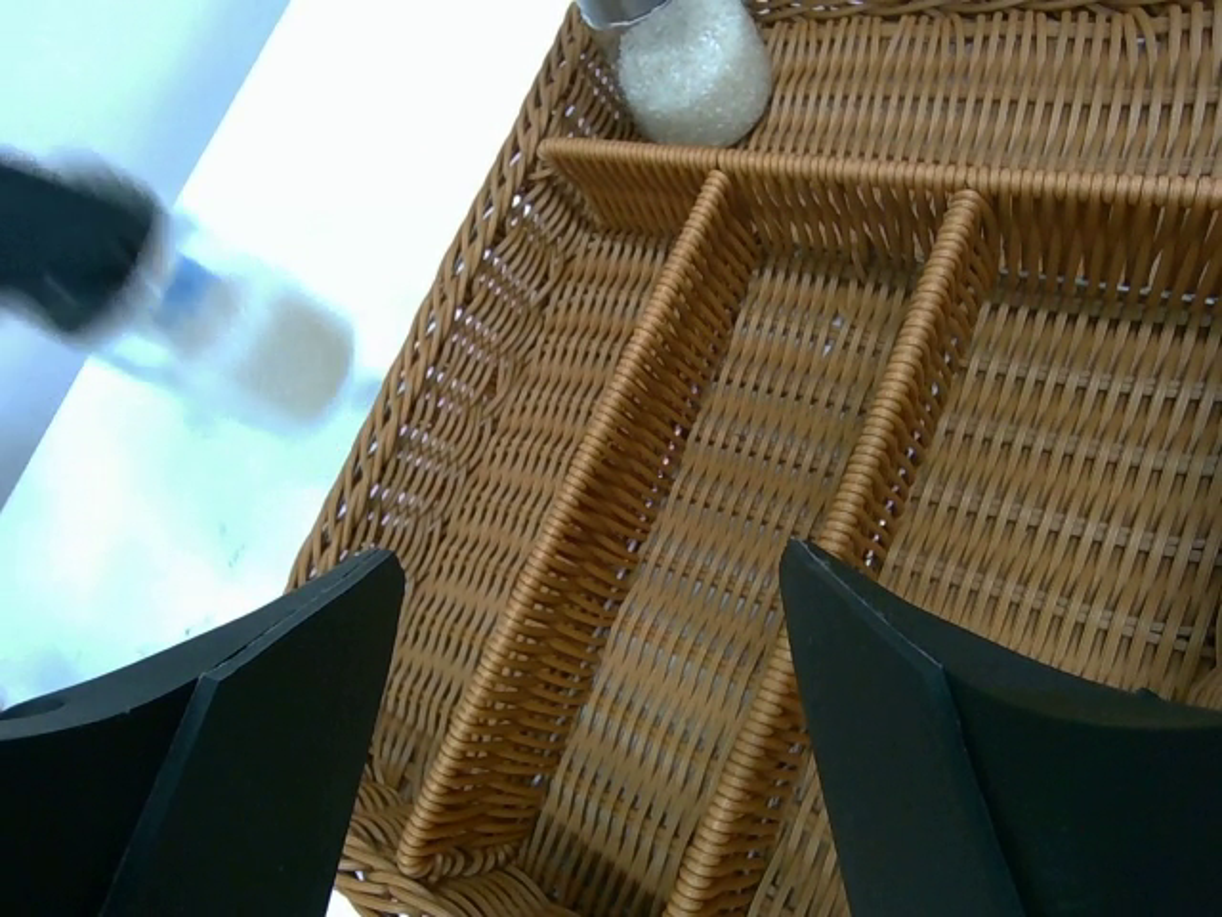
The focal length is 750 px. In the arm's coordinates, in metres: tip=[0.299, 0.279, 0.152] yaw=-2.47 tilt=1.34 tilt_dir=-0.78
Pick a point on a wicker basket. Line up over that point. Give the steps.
Wicker basket: pixel (905, 333)
Where the gripper would land: (774, 659)
Gap right in the image ≈ 0.063 m
Gap up in the image ≈ 0.074 m
Image right, in the arm's axes = (cos(yaw), sin(yaw)) = (cos(-2.47), sin(-2.47)) = (-0.783, -0.622)
Image up, in the arm's axes = (-sin(yaw), cos(yaw)) = (0.622, -0.783)
Move = gap right · image right + gap up · image up = 0.063 · (-0.783, -0.622) + 0.074 · (0.622, -0.783) = (-0.003, -0.097) m
Goal = tip + move = (0.299, 0.279) + (-0.003, -0.097) = (0.296, 0.182) m
Distance to move = √((-0.003)² + (-0.097)²) = 0.097 m
Lined up before the move (within 0.02 m)? 0.097 ≥ 0.02, so no
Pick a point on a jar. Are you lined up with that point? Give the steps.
Jar: pixel (690, 58)
Where the gripper would land: (774, 659)
Gap right in the image ≈ 0.010 m (as if seen from straight overhead; perspective puts the point's pixel left of the landing spot)
Gap up in the image ≈ 0.215 m
Image right, in the arm's axes = (cos(yaw), sin(yaw)) = (cos(-2.47), sin(-2.47)) = (-0.783, -0.622)
Image up, in the arm's axes = (-sin(yaw), cos(yaw)) = (0.622, -0.783)
Move = gap right · image right + gap up · image up = 0.010 · (-0.783, -0.622) + 0.215 · (0.622, -0.783) = (0.126, -0.175) m
Goal = tip + move = (0.299, 0.279) + (0.126, -0.175) = (0.425, 0.104) m
Distance to move = √(0.126² + (-0.175)²) = 0.216 m
Lined up (within 0.02 m)? 0.216 ≥ 0.02, so no
